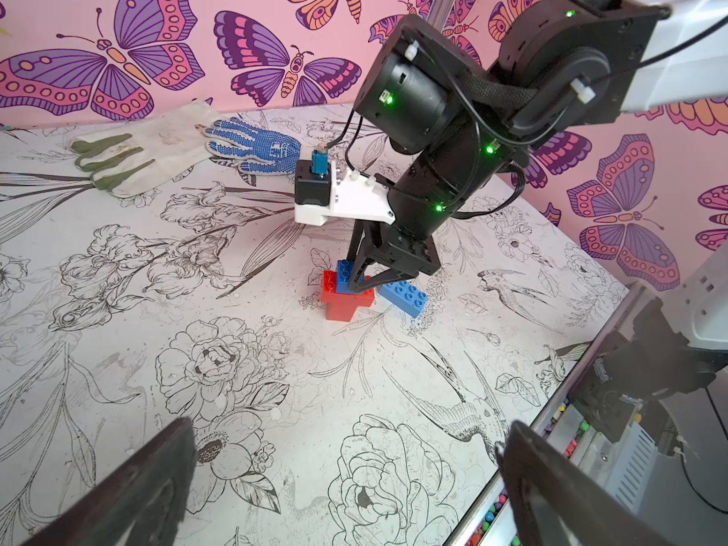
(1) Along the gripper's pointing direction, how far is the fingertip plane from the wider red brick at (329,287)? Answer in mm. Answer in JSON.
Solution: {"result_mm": 262}
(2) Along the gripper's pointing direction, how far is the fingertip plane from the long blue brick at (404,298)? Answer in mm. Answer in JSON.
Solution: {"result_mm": 309}
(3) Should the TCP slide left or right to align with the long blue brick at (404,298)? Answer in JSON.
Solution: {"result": "right"}
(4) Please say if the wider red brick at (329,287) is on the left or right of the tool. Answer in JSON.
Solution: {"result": "left"}
